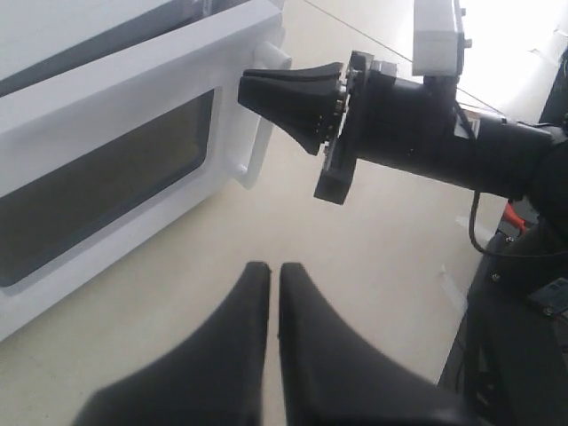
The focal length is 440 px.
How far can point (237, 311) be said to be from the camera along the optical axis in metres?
0.088

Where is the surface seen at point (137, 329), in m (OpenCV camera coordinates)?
(-0.151, 0.142, 0.459)

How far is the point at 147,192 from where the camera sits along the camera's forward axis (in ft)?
1.489

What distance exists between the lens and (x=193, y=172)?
494 millimetres

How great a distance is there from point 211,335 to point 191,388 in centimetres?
2.0

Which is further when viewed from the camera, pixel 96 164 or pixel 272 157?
pixel 272 157

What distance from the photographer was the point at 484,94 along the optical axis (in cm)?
85.6

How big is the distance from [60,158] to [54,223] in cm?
8.4

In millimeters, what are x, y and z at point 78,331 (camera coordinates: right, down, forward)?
(-206, 140, 446)

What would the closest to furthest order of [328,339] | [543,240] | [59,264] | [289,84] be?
[328,339], [289,84], [59,264], [543,240]

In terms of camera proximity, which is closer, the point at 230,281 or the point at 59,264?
the point at 59,264

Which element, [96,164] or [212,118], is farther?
[212,118]

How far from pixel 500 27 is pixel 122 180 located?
3.238ft

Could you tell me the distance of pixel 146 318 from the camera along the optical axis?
46.7cm

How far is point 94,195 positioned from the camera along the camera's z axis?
0.384 m

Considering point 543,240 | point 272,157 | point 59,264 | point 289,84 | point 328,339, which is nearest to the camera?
point 328,339

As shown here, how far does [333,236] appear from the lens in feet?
1.898

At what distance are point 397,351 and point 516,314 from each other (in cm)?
16.7

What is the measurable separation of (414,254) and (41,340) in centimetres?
44.7

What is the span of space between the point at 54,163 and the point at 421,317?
43.6cm

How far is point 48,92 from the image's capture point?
0.919 ft

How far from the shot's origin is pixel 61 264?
1.331ft

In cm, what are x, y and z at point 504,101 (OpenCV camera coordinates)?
(43.2, -17.8, 85.8)
